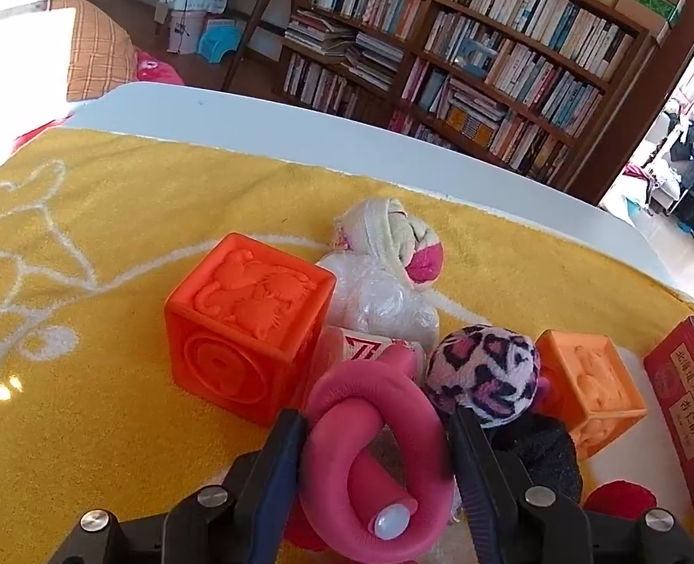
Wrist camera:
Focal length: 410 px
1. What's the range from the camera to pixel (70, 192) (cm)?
24.5 centimeters
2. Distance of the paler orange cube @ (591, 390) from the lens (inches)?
6.5 inches
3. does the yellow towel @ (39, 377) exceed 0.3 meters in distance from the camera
no
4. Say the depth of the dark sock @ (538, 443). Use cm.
14.2 centimeters
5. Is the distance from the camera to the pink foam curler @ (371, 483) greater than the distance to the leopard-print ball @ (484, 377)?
no
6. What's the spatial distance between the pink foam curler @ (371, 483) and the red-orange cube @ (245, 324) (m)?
0.073 meters
